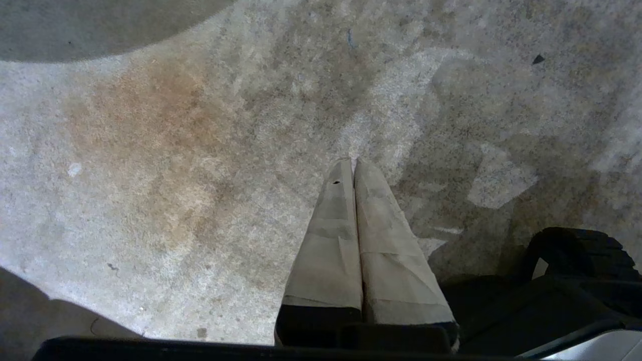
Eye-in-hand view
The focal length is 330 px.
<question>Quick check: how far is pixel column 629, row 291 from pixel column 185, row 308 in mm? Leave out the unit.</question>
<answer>602</answer>
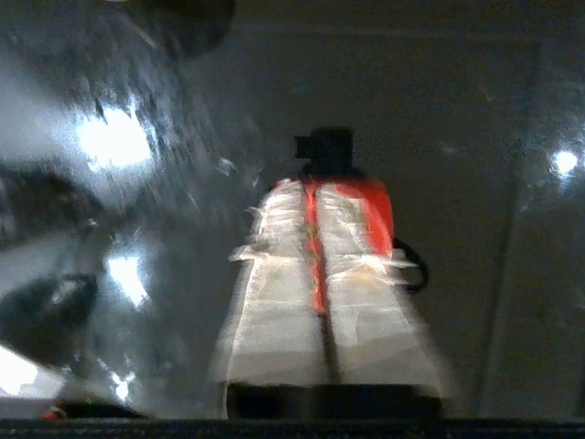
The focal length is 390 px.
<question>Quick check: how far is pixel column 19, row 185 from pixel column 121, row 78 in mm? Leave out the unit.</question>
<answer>92</answer>
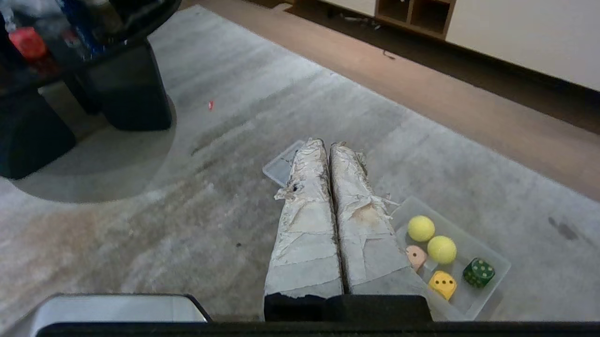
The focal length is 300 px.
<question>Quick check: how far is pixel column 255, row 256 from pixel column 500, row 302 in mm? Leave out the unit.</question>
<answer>586</answer>
